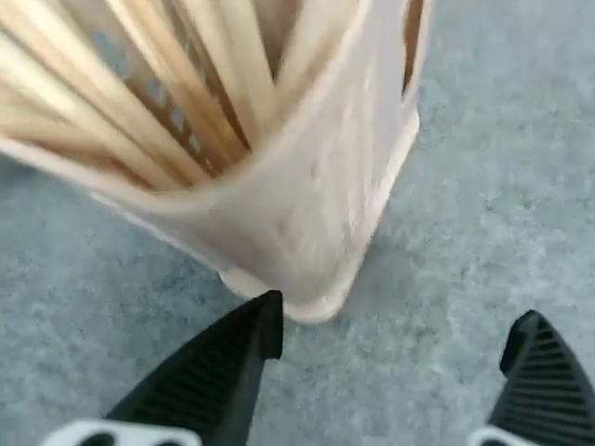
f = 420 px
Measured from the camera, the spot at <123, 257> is 9.5 inches away.
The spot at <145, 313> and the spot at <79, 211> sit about 3.3 inches from each other.
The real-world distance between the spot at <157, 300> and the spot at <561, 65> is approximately 10.5 inches.
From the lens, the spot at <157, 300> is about 9.0 inches away.
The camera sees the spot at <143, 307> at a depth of 9.0 inches.
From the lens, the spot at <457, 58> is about 10.1 inches away.
